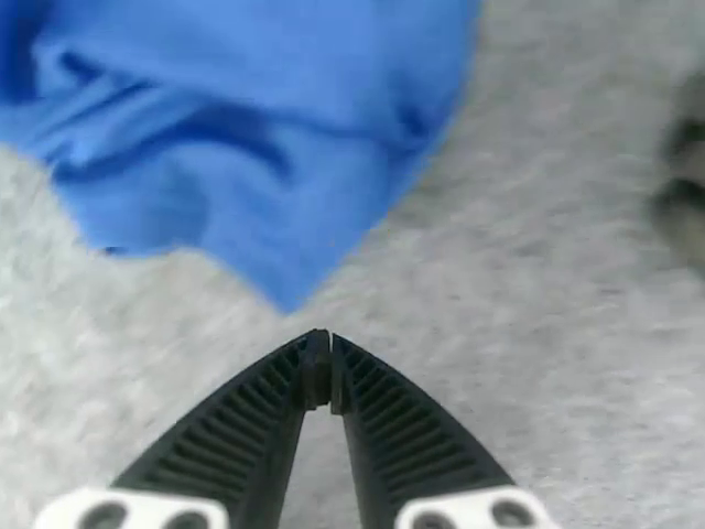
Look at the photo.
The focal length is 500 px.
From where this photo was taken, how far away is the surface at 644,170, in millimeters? about 154 millimeters
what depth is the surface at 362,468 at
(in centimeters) about 9.0 centimeters
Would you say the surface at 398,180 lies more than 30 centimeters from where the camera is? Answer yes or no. no
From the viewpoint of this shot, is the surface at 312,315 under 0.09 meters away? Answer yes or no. no
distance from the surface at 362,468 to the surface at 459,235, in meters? about 0.091 meters
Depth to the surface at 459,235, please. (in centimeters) about 16.2 centimeters
